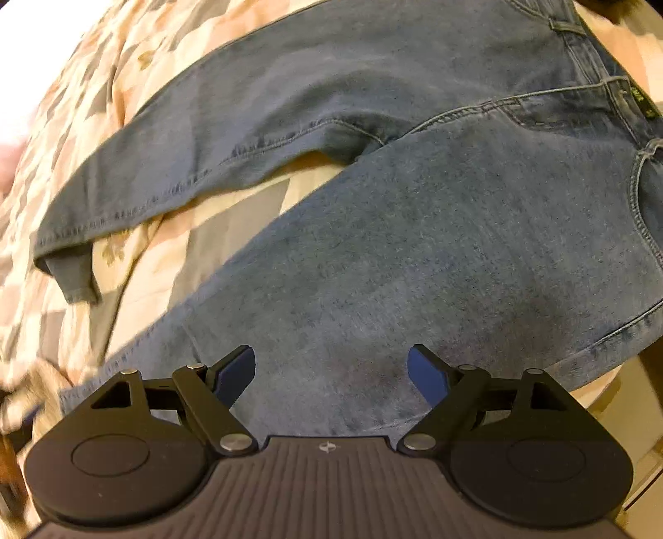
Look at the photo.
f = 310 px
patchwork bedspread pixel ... <137, 257>
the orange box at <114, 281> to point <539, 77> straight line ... Not in view
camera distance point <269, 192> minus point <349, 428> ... 4.2cm
